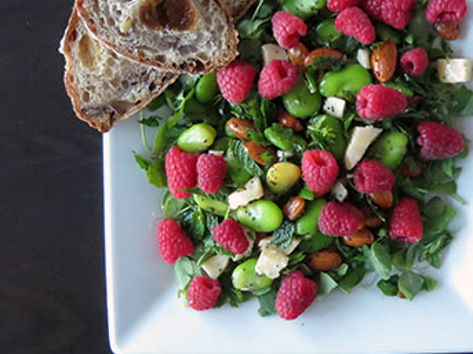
Q: Please report the distance between the lens and the white square plate.
A) 23 in
B) 11 in
A: A
Q: distance from camera to the slice of bread seen at (155, 15)?
A) 22 in
B) 15 in
A: A
Q: Estimate the distance between the camera and the fava bean seen at (345, 81).
A) 87 in
B) 44 in
C) 23 in
A: C
